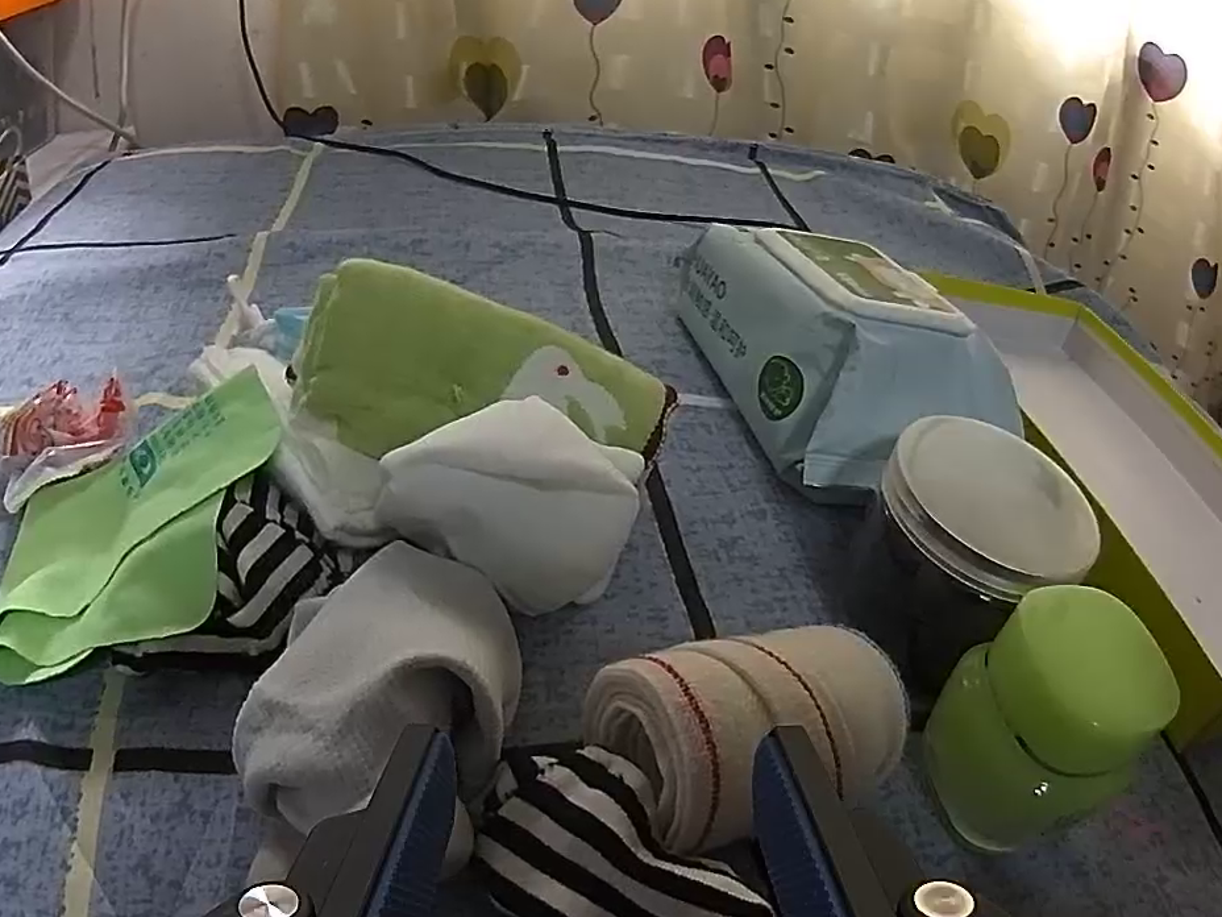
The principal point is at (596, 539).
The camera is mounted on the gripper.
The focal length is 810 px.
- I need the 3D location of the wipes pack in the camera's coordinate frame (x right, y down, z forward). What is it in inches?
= (3.2, -2.9, 10.6)
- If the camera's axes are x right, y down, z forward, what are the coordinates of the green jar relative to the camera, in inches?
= (4.1, 1.5, 6.4)
